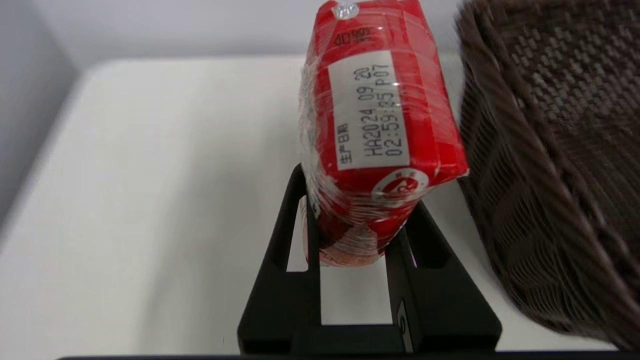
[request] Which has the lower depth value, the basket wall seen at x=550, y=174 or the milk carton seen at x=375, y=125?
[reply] milk carton
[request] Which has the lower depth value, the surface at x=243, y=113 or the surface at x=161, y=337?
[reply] surface at x=161, y=337
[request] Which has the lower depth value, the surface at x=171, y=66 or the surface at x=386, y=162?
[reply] surface at x=386, y=162
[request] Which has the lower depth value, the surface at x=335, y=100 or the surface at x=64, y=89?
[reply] surface at x=335, y=100
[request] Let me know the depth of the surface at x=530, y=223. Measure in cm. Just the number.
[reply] 15.0
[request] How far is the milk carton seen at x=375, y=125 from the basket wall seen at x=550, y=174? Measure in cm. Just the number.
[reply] 9.8
